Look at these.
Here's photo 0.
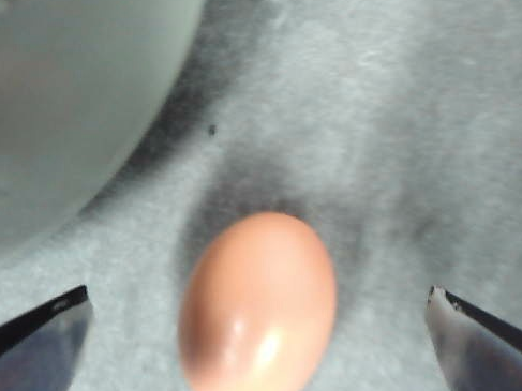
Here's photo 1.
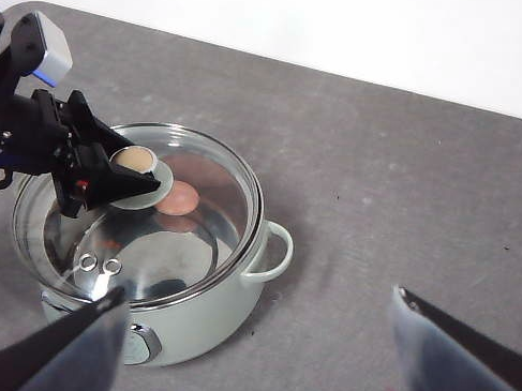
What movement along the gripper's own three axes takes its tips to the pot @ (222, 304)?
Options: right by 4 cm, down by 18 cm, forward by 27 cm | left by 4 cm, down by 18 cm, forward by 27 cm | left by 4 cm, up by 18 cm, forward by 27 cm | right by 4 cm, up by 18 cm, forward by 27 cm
left by 4 cm, down by 18 cm, forward by 27 cm
